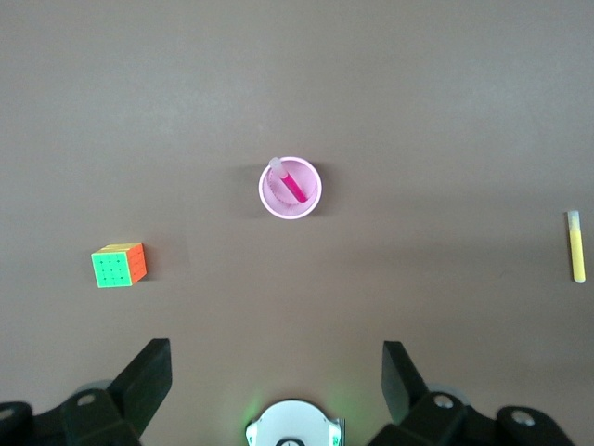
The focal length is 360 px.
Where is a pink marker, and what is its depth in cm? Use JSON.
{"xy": [275, 163], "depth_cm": 49.9}
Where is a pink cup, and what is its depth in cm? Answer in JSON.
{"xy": [277, 206], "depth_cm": 56.1}
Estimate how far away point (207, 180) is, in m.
0.616
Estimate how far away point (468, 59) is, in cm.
56.1
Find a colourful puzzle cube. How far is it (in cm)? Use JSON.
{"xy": [118, 264], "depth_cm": 59.6}
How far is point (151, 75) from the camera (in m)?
0.581
